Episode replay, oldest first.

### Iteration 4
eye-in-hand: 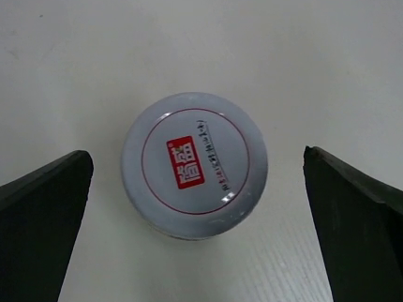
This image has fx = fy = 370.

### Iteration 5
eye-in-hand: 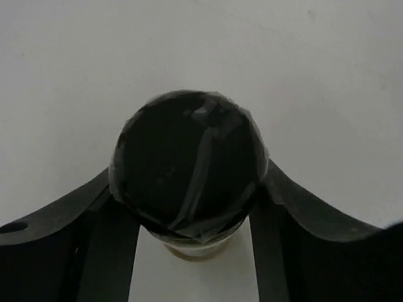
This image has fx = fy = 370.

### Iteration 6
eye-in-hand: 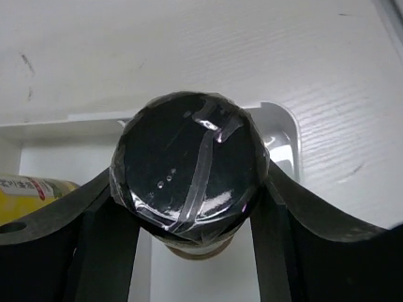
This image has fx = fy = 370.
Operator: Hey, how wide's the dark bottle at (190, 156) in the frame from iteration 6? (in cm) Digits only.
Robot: 4.2
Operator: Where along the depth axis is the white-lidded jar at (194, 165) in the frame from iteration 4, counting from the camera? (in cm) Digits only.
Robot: 14.8
